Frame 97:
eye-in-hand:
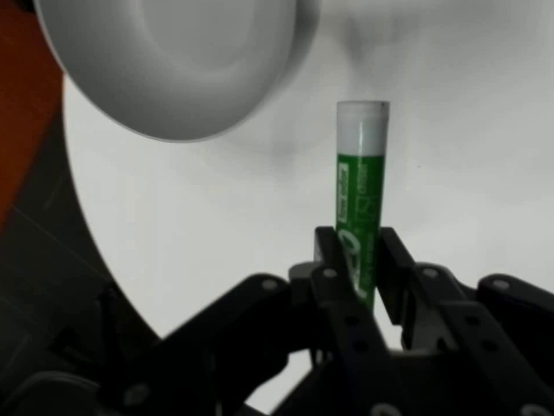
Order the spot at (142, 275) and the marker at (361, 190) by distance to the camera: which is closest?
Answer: marker at (361, 190)
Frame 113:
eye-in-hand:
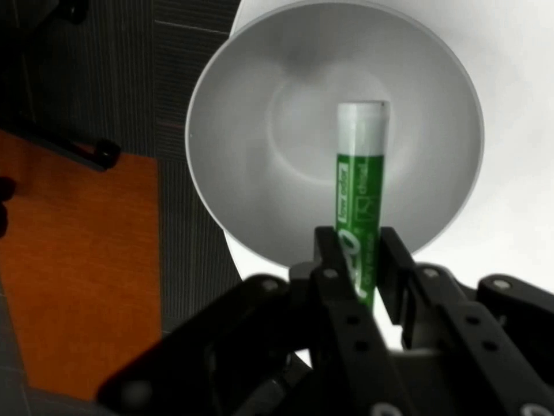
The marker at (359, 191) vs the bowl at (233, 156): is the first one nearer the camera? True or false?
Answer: True.
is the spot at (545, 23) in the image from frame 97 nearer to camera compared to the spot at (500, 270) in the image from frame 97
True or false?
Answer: True.
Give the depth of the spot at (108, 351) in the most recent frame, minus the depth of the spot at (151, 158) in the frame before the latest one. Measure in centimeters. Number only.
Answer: 122.7
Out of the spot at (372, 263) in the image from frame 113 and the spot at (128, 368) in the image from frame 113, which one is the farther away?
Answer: spot at (372, 263) in the image from frame 113
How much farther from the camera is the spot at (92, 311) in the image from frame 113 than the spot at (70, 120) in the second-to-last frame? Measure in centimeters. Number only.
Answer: 112.2
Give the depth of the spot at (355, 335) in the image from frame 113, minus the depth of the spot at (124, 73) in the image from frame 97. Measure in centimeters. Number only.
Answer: -24.7
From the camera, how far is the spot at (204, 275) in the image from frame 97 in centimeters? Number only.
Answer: 44.3
